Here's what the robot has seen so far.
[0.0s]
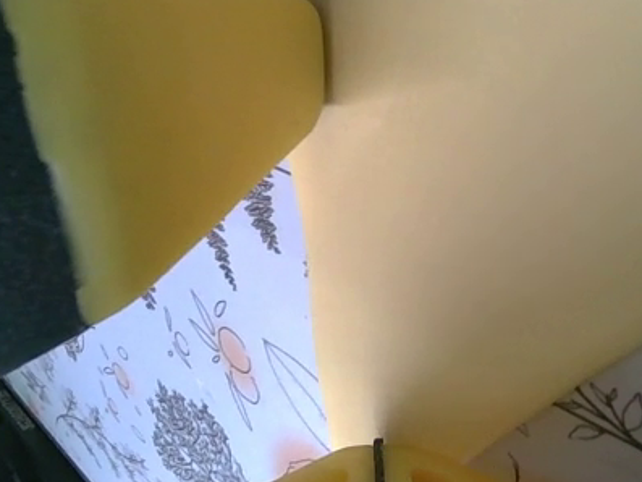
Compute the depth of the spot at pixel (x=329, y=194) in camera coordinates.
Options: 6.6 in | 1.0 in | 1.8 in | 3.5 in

3.5 in

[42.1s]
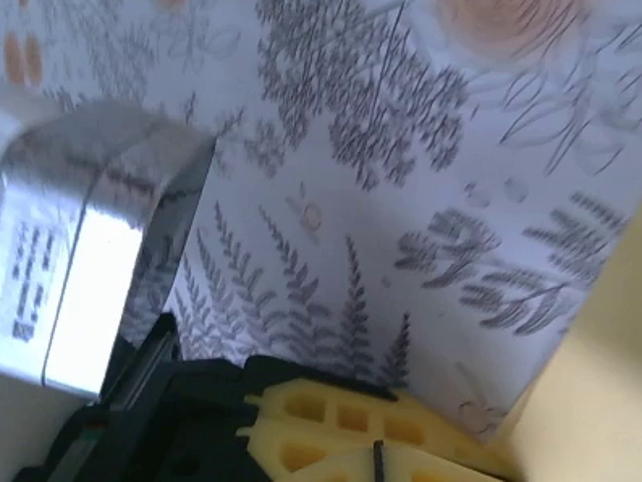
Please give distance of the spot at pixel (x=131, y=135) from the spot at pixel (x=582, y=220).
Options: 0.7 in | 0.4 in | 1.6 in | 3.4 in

3.4 in

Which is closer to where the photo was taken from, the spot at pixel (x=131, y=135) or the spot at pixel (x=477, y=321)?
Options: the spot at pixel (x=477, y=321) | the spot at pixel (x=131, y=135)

the spot at pixel (x=131, y=135)

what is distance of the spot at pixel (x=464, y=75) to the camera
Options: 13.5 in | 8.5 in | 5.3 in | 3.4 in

5.3 in

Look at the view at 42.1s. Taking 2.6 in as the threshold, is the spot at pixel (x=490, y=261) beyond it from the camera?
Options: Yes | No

Yes

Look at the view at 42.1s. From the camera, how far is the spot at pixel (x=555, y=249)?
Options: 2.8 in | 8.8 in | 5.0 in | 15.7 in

5.0 in

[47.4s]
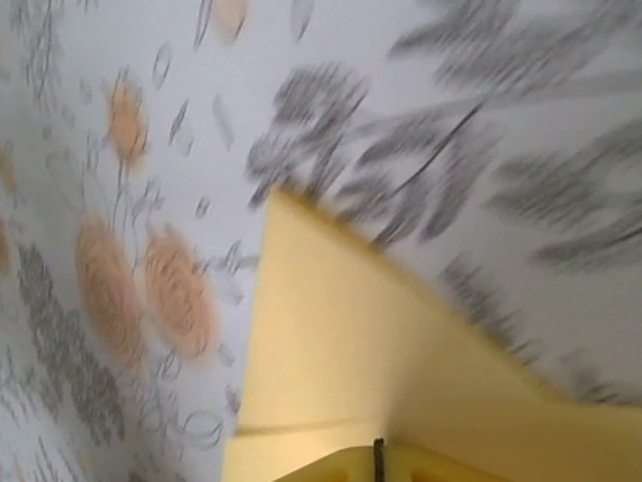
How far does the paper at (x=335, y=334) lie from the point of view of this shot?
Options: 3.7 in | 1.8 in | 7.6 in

3.7 in

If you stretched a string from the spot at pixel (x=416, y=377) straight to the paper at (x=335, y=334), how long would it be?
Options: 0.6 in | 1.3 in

0.6 in

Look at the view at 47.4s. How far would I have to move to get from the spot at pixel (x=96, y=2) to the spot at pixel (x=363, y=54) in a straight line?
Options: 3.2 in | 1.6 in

3.2 in

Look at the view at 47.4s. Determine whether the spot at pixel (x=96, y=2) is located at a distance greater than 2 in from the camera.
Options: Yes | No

Yes

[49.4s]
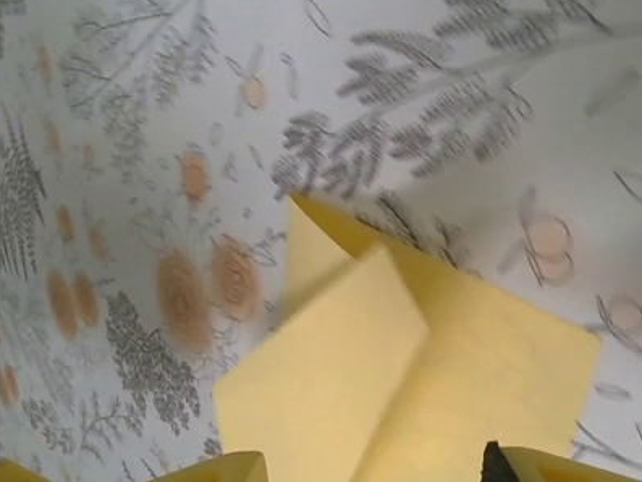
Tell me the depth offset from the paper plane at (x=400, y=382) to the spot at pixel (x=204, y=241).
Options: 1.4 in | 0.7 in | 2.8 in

2.8 in

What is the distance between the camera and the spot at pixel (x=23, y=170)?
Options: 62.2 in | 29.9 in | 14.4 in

14.4 in

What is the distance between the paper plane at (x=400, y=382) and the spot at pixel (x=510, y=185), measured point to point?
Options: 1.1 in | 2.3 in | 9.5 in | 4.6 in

2.3 in

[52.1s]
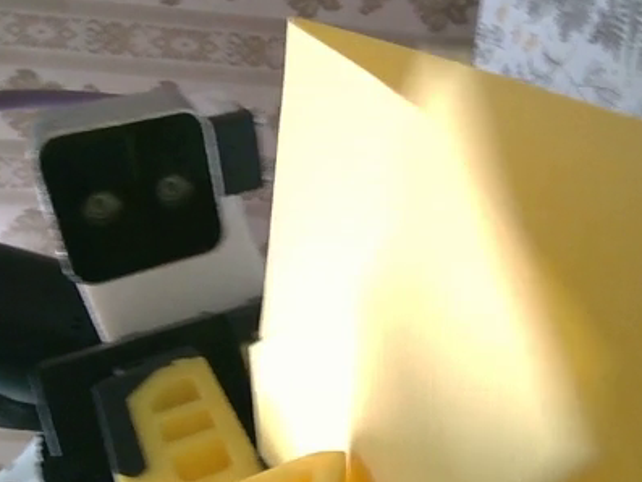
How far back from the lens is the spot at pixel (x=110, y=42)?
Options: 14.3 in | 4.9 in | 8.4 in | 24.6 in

24.6 in

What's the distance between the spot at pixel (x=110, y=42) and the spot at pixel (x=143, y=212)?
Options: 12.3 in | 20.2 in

20.2 in

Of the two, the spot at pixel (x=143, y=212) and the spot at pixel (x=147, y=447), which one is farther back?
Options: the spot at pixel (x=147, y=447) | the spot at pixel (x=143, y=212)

the spot at pixel (x=143, y=212)

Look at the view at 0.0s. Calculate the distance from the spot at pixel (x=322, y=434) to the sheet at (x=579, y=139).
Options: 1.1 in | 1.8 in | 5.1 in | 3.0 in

3.0 in

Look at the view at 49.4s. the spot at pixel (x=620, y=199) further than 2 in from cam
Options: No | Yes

Yes

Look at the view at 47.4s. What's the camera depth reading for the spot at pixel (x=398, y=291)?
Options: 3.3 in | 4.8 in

3.3 in

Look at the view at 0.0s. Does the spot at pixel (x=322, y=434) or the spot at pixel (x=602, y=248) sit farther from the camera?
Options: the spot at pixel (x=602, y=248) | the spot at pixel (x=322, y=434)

the spot at pixel (x=322, y=434)

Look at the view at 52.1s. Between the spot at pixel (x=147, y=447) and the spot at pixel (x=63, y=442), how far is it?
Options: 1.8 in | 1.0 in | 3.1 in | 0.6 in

1.8 in

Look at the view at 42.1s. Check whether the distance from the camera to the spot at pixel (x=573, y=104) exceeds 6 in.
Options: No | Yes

No

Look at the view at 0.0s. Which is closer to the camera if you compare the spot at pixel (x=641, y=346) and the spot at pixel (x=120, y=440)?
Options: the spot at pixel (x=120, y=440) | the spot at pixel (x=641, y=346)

the spot at pixel (x=641, y=346)

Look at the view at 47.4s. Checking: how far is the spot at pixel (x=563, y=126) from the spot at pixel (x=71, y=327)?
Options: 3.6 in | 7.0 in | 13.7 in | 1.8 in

7.0 in

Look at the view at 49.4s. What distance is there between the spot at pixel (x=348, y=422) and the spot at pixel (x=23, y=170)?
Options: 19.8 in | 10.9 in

10.9 in

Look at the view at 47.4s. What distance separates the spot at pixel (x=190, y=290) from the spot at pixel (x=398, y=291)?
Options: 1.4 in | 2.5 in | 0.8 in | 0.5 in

2.5 in

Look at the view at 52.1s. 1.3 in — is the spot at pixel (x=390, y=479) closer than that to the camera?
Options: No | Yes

No

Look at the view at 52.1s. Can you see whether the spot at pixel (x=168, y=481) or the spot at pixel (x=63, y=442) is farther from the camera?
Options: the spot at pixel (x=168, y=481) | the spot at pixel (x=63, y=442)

the spot at pixel (x=63, y=442)

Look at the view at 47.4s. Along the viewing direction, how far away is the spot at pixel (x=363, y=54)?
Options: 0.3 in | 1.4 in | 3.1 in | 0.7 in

3.1 in

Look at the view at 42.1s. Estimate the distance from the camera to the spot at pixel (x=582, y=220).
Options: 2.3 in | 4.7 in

4.7 in

